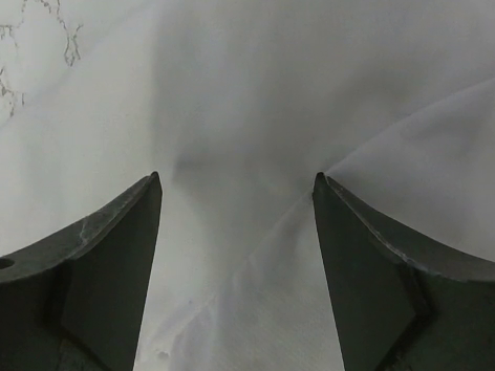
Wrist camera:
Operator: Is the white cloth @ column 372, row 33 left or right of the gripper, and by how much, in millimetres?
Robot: right 49 millimetres
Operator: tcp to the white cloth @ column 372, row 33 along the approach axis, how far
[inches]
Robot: 1.5 inches
